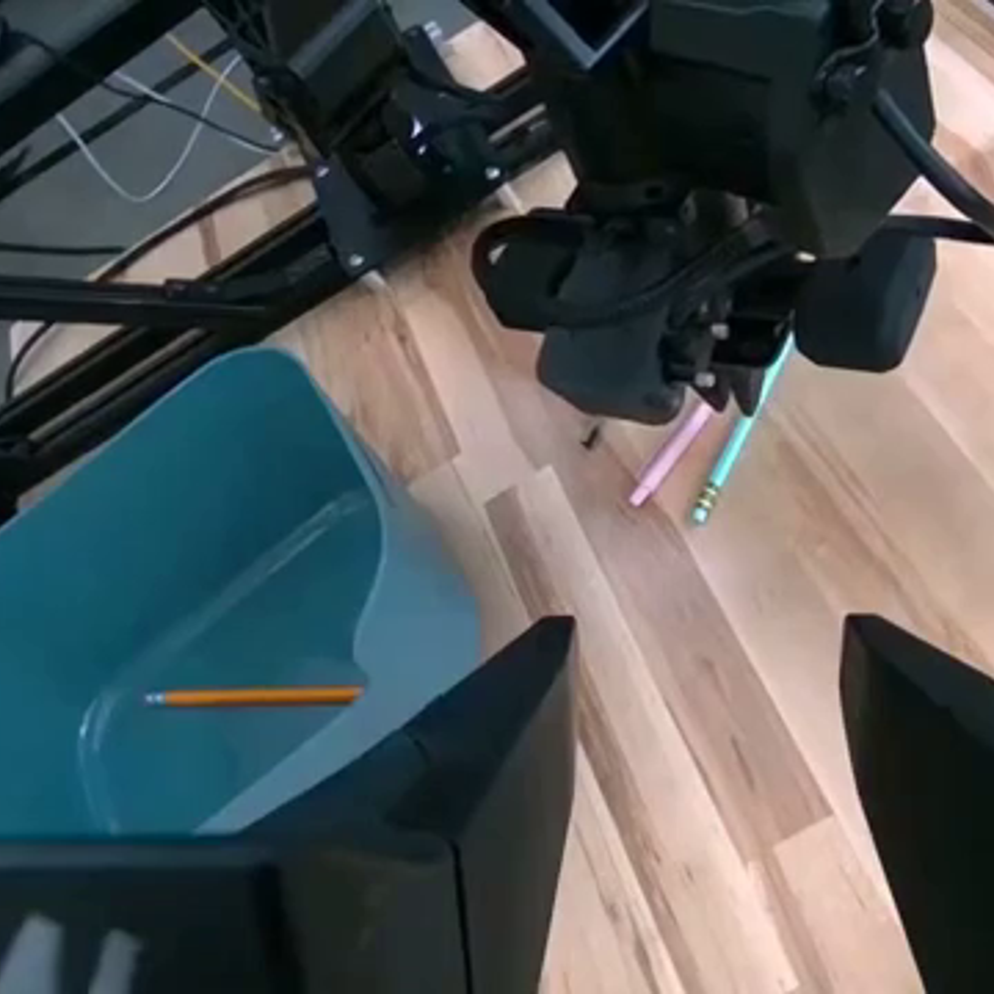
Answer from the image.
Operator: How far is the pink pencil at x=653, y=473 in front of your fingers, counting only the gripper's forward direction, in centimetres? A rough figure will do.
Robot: 35 cm
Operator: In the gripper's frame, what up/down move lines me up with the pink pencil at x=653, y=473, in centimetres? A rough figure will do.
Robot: down by 10 cm
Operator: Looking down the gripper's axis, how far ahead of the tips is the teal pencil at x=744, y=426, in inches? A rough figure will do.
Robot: 14 in
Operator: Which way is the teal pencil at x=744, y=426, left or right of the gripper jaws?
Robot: right
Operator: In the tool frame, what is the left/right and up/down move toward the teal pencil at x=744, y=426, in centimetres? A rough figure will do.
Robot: right by 5 cm and down by 7 cm
